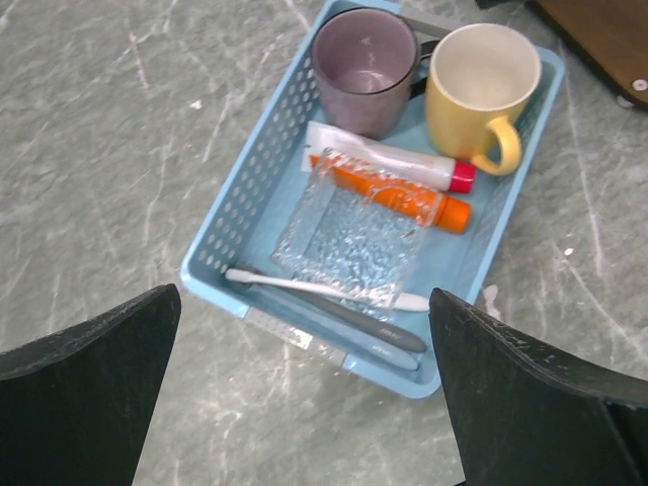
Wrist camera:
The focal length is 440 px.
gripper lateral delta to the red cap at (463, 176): right: 0.13 m
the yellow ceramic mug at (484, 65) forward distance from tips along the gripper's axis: 0.25 m
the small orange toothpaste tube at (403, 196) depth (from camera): 0.38 m
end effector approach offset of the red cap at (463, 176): 0.21 m
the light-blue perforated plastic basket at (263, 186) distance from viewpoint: 0.41 m
